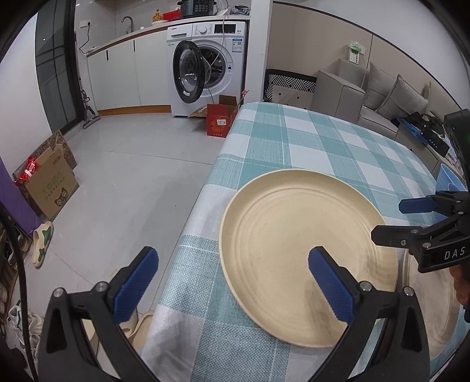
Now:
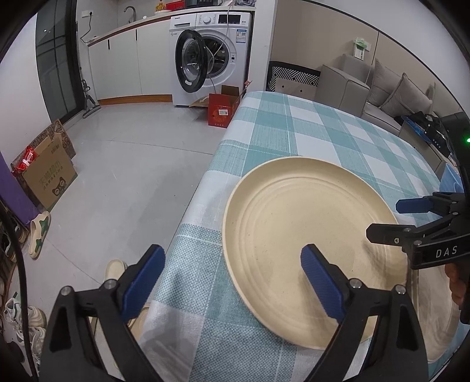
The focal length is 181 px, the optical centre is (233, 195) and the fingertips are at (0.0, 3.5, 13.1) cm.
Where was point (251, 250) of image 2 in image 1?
[246, 257]
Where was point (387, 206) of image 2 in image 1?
[378, 212]
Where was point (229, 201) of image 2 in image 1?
[225, 213]
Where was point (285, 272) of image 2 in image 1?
[280, 277]
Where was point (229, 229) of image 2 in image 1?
[225, 239]
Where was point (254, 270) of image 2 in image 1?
[249, 276]
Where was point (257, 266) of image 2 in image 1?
[252, 272]
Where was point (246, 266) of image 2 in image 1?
[242, 272]
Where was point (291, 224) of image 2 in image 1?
[284, 232]
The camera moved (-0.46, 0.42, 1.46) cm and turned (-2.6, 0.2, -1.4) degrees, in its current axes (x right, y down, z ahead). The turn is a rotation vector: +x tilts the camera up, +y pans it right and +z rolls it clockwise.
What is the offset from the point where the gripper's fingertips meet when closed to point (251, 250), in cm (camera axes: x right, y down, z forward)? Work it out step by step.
Match in image 1: (246, 257)
Lens distortion: small
Without the rotation = (246, 257) rotated by (2.6, -0.2, 1.4) degrees = (244, 248)
Disparity in x = 244 - 251 = -7 px, too small to triangulate
Depth by eye ≈ 14.2 cm
Right of the camera ≈ 1.4 cm
Down from the camera ≈ 4.5 cm
Offset = (right, down, depth) - fingertips = (1.4, 4.5, 14.2) - (0.0, 3.5, 13.1) = (1.4, 1.0, 1.1) cm
Between the fingers? maybe
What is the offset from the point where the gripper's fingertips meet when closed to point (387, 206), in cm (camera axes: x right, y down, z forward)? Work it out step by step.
Match in image 1: (378, 212)
Lens distortion: too large to triangulate
Depth by eye ≈ 15.7 cm
Right of the camera ≈ 18.3 cm
Down from the camera ≈ 1.3 cm
Offset = (right, down, depth) - fingertips = (18.3, 1.3, 15.7) - (0.0, 3.5, 13.1) = (18.3, -2.2, 2.6) cm
Between the fingers? no
